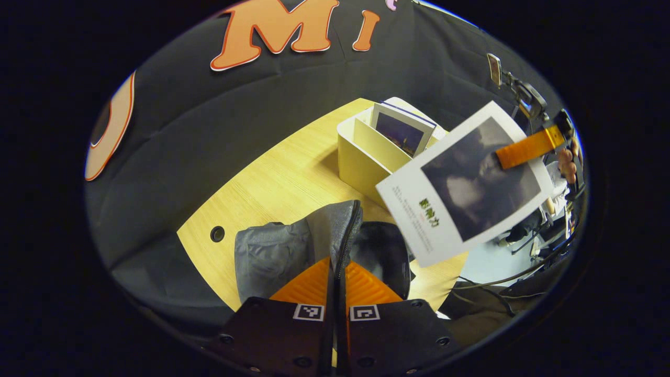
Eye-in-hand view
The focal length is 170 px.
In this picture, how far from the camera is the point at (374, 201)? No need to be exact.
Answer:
46 cm
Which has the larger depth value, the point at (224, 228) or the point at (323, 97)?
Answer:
the point at (323, 97)
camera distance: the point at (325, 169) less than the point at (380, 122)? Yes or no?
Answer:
no
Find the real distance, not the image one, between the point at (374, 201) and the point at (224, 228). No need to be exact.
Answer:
45 cm
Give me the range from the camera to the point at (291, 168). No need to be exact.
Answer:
53 cm
